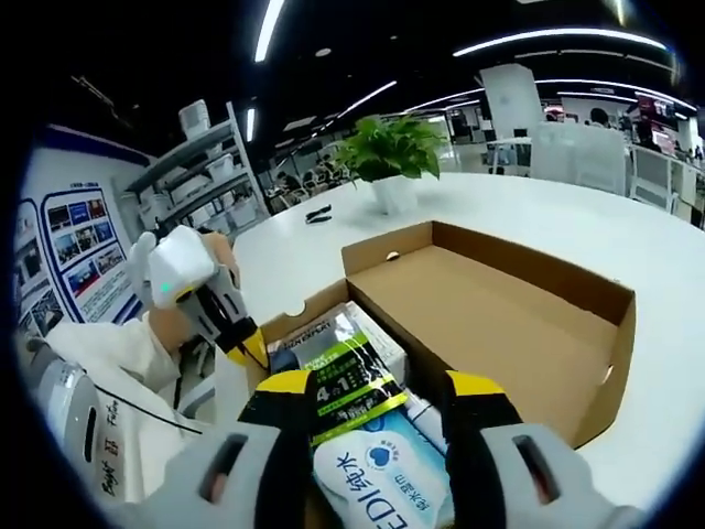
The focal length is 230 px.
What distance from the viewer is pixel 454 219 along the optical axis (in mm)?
589

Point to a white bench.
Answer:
(572, 237)

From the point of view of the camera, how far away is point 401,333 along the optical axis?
200 millimetres

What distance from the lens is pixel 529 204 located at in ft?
1.788

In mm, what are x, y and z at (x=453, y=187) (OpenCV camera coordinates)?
(336, -333, 874)

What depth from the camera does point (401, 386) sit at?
0.206 meters

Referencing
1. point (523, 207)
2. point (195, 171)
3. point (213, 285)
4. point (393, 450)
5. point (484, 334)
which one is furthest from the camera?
point (195, 171)

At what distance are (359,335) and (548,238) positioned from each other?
0.432 m

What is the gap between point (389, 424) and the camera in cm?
14.9

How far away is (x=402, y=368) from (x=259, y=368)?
16.1 centimetres

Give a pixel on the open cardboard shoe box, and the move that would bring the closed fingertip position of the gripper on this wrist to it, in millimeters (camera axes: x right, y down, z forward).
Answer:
[501,331], offset (94, -5, 35)

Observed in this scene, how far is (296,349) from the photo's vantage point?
24.2 centimetres

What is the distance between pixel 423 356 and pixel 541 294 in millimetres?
143

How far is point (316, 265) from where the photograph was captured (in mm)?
585

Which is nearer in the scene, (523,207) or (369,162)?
(523,207)

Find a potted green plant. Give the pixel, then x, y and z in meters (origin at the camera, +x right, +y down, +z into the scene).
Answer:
(388,166), at (0.050, -0.302, 0.642)

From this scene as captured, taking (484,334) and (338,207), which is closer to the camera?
(484,334)

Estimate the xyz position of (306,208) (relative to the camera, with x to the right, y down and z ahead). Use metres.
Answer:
(-0.396, -0.367, 1.351)

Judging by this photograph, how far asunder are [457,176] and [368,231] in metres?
0.655

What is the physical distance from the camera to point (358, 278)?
0.288 m
